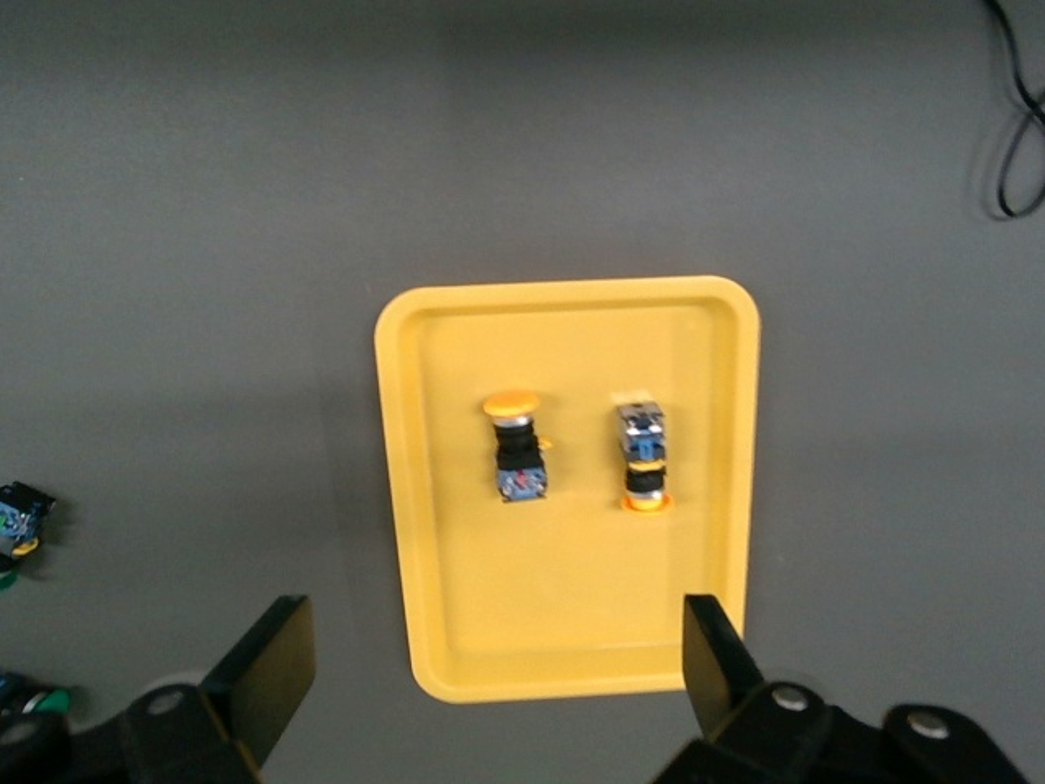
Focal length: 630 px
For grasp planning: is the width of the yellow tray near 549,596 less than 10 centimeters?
nope

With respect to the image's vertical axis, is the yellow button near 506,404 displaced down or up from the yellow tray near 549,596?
up

